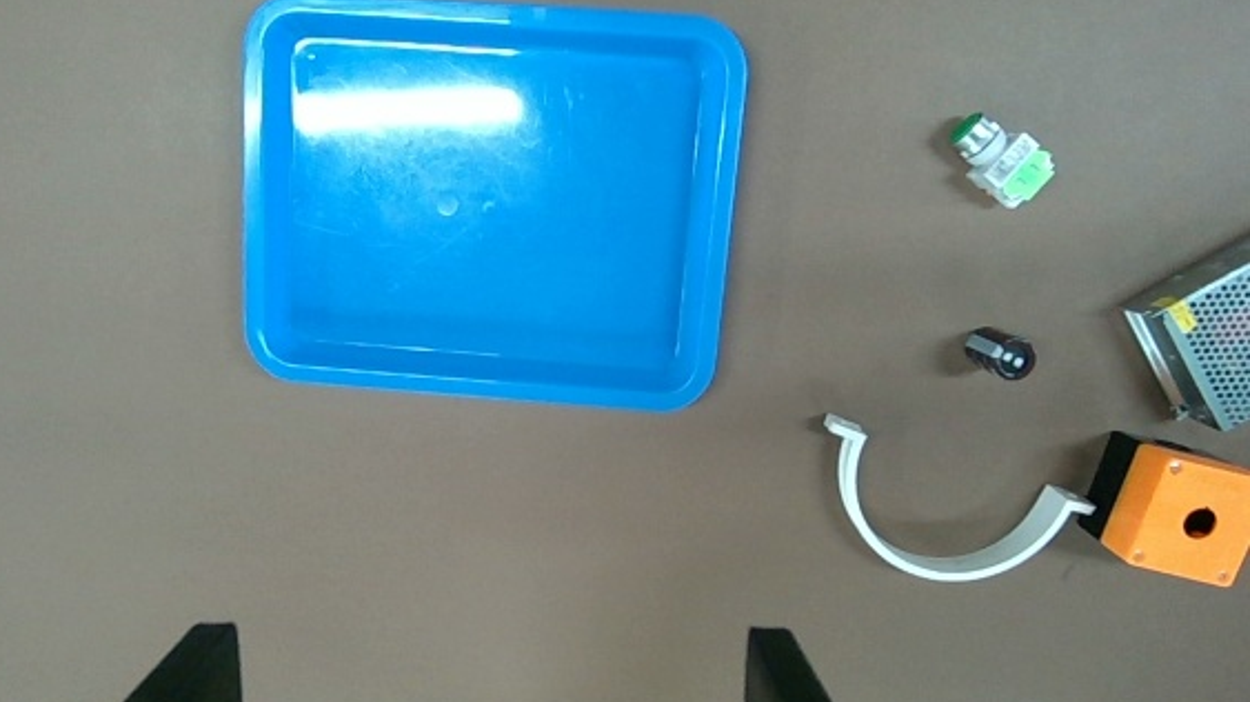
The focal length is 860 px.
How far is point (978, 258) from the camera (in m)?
0.60
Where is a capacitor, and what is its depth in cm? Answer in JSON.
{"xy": [998, 354], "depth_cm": 57.0}
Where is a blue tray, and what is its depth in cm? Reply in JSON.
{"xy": [496, 14], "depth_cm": 55.8}
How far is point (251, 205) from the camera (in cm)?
59.9
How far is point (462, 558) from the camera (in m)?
0.67
